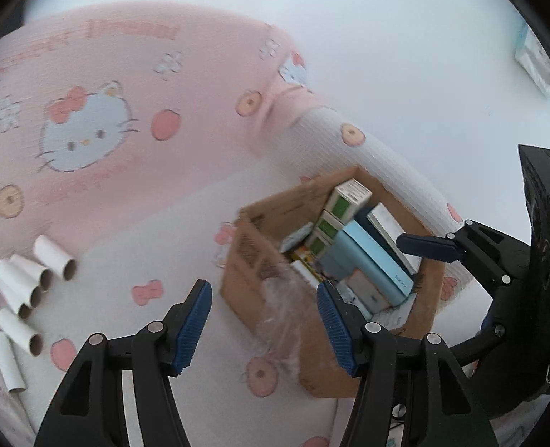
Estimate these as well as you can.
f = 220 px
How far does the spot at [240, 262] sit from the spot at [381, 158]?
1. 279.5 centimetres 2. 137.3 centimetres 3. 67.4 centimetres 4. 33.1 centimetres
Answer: 4
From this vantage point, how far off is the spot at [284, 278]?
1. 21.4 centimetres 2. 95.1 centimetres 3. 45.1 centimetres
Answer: 1
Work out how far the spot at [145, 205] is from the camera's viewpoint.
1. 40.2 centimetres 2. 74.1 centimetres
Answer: 1
